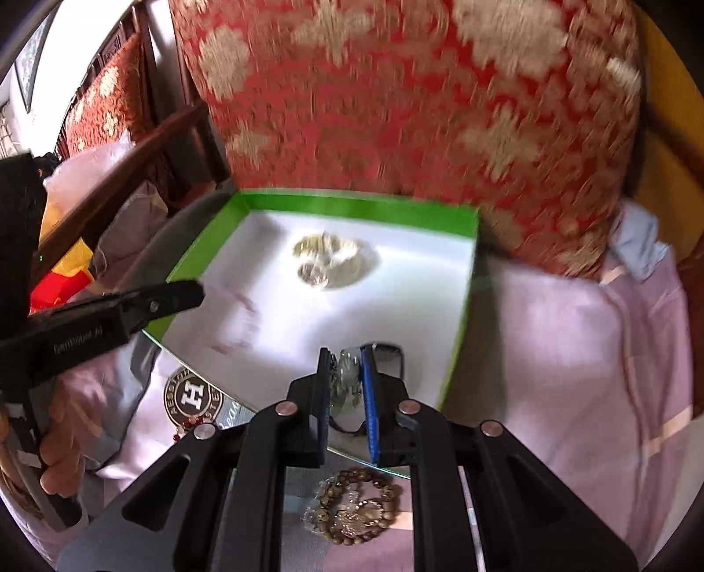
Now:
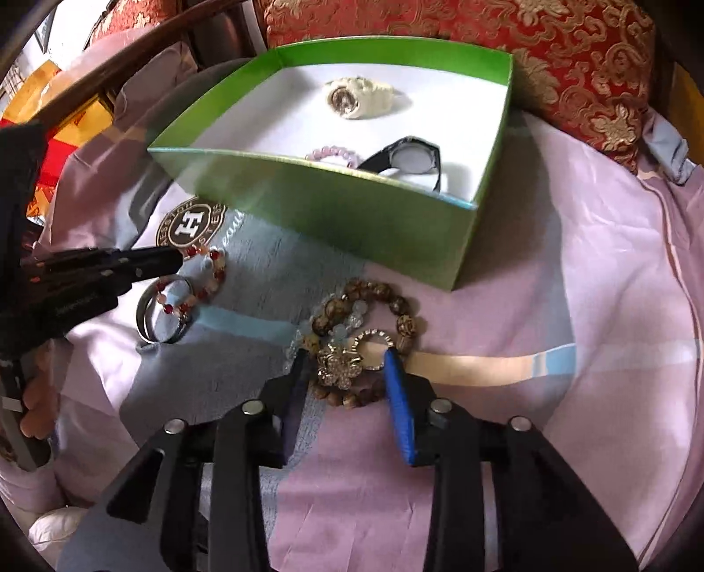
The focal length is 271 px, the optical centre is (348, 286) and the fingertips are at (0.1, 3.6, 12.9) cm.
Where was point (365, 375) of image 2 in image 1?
[363, 527]
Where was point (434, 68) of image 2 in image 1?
[398, 223]
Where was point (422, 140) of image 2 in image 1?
[386, 343]
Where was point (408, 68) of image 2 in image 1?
[373, 223]
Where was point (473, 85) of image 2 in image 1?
[437, 242]
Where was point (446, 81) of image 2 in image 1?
[411, 237]
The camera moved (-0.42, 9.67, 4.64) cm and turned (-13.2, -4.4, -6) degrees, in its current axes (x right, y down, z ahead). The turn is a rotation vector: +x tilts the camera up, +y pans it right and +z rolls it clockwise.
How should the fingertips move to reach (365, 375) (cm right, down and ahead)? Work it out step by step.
Match in image 1: (363, 527)
Lens distortion: too large to triangulate
Estimated depth ≈ 13.1 cm
Right of the camera ≈ 0.8 cm
Down from the camera ≈ 4.5 cm
Offset = (right, down, depth) - fingertips = (0.8, 4.5, 13.1) - (0.1, 3.6, 12.9) = (0.7, 0.9, 0.2) cm
Between the fingers? yes
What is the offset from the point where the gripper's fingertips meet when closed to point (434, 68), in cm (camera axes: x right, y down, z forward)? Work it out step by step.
Match in image 1: (398, 223)
Lens distortion: too large to triangulate
Estimated depth ≈ 18.4 cm
Right of the camera ≈ 8.1 cm
Down from the camera ≈ -20.6 cm
Offset = (right, down, depth) - fingertips = (8.1, -20.6, 18.4) - (0.1, 3.6, 12.9) = (8.0, -24.2, 5.5) cm
Between the fingers? no
